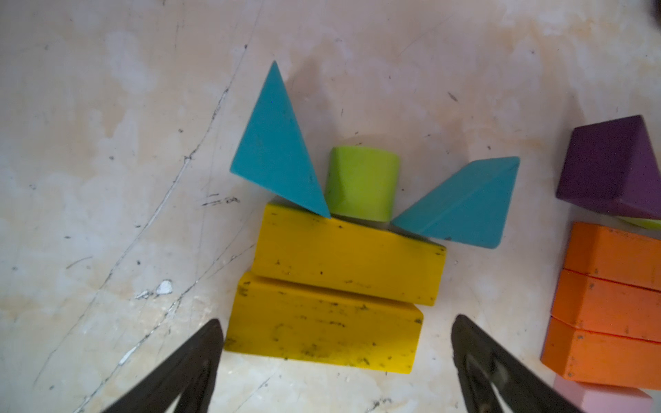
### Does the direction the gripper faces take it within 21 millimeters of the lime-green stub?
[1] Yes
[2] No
2

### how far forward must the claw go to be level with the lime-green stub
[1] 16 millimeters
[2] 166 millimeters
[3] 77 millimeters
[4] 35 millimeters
4

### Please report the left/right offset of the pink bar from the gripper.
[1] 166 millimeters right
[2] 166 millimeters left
1

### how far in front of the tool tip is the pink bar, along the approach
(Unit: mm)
16 millimeters

